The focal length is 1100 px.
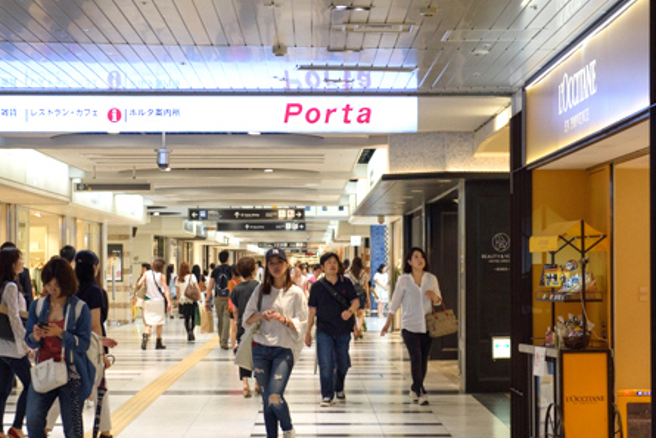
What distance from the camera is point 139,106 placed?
27.6 ft

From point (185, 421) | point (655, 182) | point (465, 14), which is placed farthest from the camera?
point (185, 421)

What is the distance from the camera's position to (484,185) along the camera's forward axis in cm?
1259

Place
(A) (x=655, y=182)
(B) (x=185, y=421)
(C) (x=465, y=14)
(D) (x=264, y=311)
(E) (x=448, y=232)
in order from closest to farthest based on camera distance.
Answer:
(A) (x=655, y=182), (C) (x=465, y=14), (D) (x=264, y=311), (B) (x=185, y=421), (E) (x=448, y=232)

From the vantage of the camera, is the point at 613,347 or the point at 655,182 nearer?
the point at 655,182

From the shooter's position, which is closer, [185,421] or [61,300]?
[61,300]

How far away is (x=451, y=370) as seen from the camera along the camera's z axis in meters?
15.3

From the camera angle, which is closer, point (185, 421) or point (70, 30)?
point (70, 30)

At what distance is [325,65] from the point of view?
7970 mm

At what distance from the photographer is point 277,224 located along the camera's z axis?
120 ft

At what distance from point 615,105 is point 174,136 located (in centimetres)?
761

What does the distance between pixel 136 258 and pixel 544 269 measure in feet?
94.4

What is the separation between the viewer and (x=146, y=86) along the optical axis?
29.5 feet

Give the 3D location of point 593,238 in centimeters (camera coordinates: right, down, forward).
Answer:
(193, 14, 799)

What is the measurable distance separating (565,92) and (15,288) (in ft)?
14.1

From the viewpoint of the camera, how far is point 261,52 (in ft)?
24.6

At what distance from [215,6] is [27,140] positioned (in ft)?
25.5

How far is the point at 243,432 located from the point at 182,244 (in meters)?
39.8

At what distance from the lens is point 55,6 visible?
615cm

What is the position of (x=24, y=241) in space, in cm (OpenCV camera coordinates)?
(-520, 38, 1872)

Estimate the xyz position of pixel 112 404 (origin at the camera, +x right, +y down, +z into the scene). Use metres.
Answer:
(-2.21, 1.91, 11.24)

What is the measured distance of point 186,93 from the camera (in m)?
9.12

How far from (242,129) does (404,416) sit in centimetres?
354
